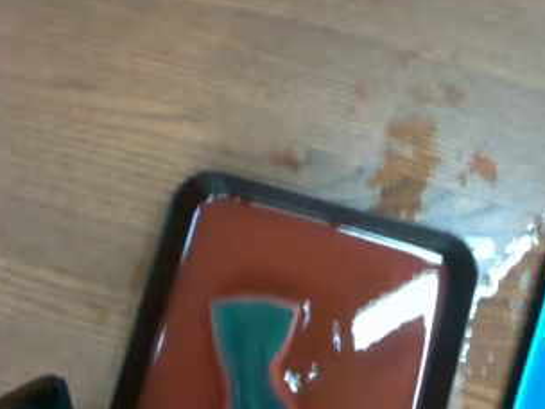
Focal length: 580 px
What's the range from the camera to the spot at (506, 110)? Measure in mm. Maybe 390 mm.
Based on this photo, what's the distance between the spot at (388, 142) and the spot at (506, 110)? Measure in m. roughly 0.088 m
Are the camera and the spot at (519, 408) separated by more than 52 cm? No.
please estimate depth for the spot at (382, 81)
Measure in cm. Maybe 39.7 cm.
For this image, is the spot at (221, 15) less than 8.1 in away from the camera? No.
